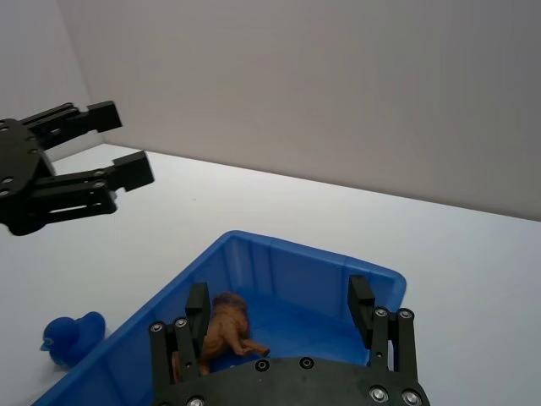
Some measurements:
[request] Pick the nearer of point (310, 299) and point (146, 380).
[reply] Point (146, 380).
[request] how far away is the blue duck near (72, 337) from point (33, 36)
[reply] About 26.0 in.
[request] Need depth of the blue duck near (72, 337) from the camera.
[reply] About 11.4 in.
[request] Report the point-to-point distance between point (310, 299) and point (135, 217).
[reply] About 12.8 in.
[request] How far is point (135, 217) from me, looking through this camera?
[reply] About 20.4 in.
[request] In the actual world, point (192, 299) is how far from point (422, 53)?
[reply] About 16.4 in.
